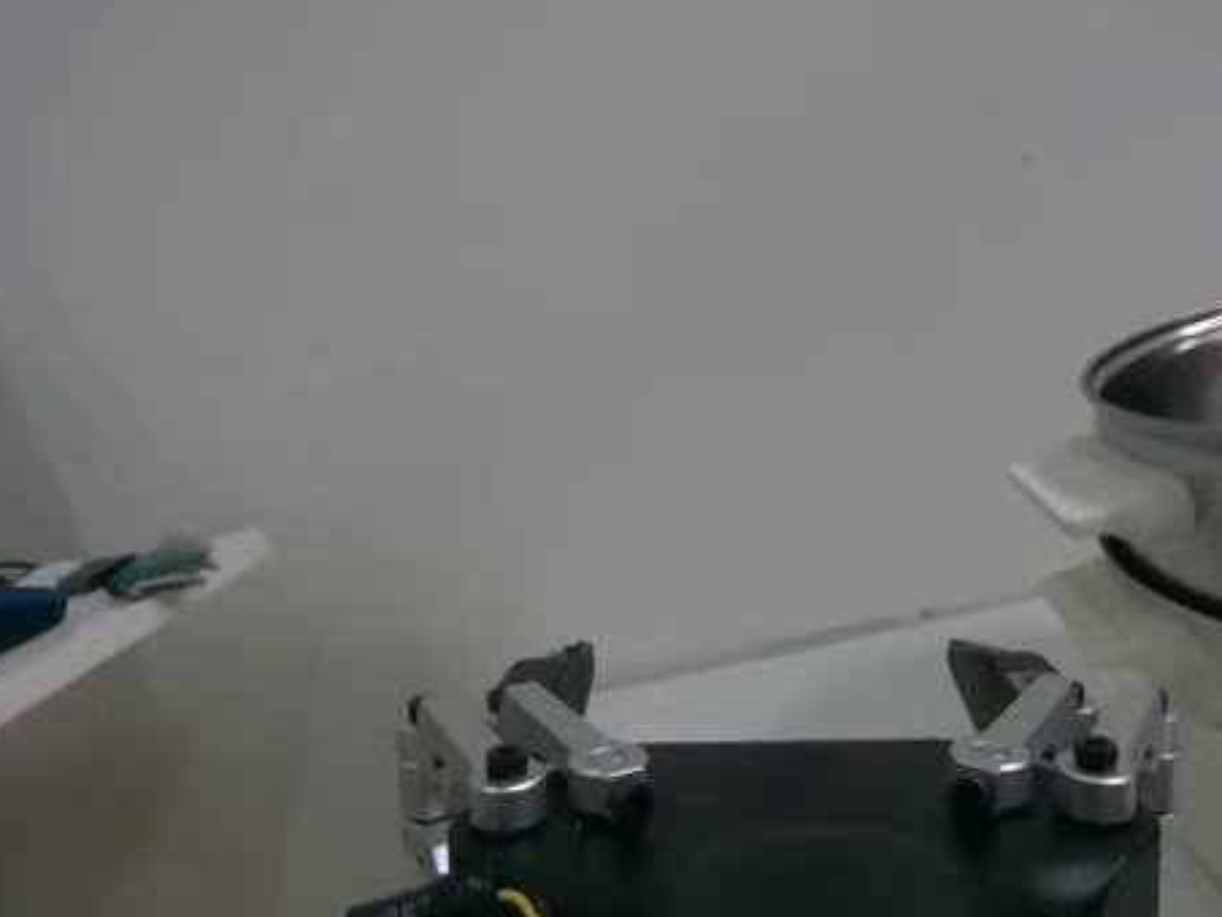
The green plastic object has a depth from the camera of 19.3 inches.
